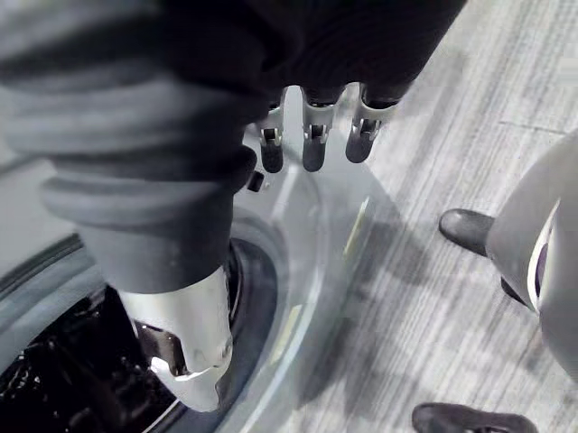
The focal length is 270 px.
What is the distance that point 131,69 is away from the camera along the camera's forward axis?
0.041 m

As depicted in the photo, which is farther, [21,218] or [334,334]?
[334,334]

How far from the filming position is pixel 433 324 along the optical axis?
1.694 ft

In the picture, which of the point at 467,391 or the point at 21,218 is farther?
the point at 467,391

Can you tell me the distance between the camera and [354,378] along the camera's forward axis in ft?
1.876

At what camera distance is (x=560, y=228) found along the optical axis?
5.93 inches

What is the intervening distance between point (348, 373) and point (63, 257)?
594 mm

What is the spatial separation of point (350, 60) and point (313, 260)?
1.064ft

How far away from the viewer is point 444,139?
0.539 meters

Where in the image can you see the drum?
(45,389)

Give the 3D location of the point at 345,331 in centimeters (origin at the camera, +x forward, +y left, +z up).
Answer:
(59.1, -14.1, -23.2)

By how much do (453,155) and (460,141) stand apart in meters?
0.029

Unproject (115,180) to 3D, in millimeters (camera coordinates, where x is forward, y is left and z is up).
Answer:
(51, 31, 8)

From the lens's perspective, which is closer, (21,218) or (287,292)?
(21,218)

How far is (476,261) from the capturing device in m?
0.497

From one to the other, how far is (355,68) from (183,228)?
0.058 m

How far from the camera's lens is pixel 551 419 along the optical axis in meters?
0.424

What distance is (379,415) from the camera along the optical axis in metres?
0.541
